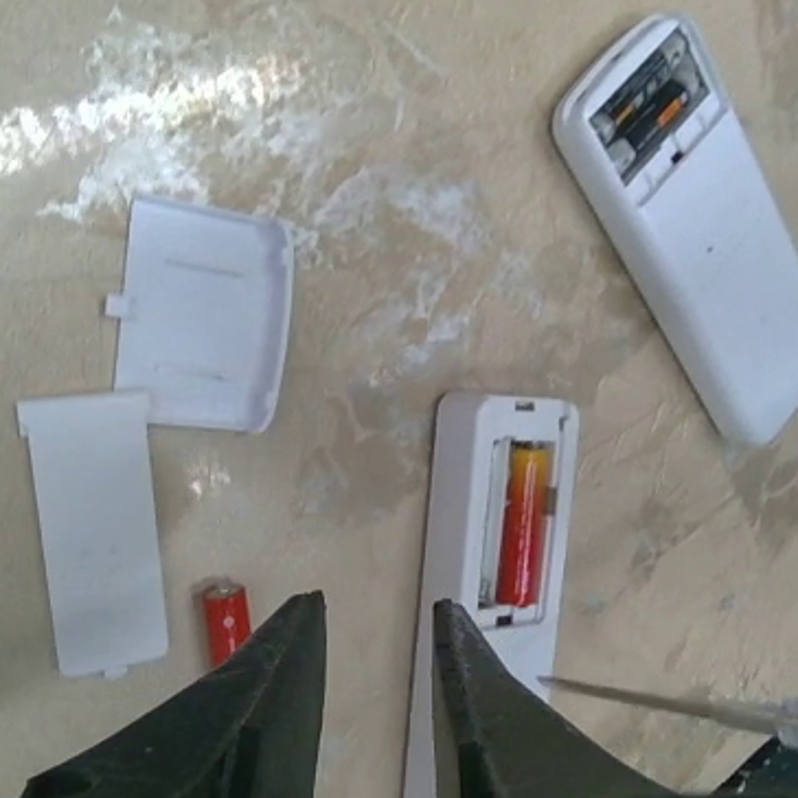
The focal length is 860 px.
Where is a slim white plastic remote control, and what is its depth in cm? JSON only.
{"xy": [652, 139], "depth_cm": 24.0}
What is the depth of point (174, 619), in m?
0.20
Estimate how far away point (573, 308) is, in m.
0.25
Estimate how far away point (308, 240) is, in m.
0.20
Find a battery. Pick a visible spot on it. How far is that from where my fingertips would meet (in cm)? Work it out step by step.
Where the fingertips would meet: pixel (376, 615), depth ≈ 14.8 cm
Battery: pixel (529, 461), depth ≈ 22.4 cm
Ahead = object depth − fingertip depth = 22.4 − 14.8 = 7.6 cm
Right of the fingertips ≈ 3.6 cm
Down from the fingertips ≈ -2.8 cm
Total distance = √(ahead² + right² + down²) = √(7.6² + 3.6² + (-2.8)²) = 8.9 cm
